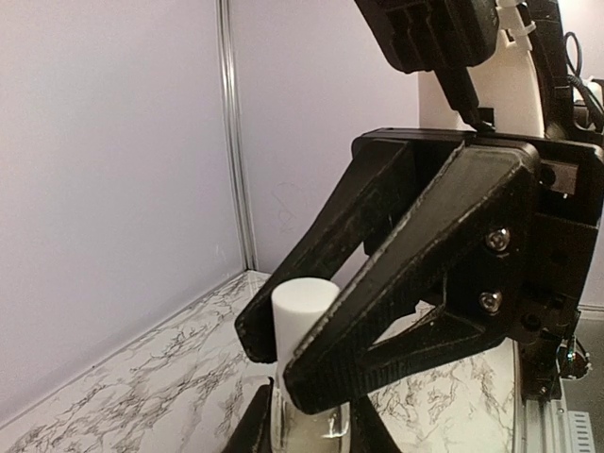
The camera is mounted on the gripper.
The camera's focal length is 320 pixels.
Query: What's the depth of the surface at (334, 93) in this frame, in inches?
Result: 27.2 in
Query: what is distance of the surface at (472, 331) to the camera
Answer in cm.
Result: 8.6 cm
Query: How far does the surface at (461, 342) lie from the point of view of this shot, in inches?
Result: 3.3 in
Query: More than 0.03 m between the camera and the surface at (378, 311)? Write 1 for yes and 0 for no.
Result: 1
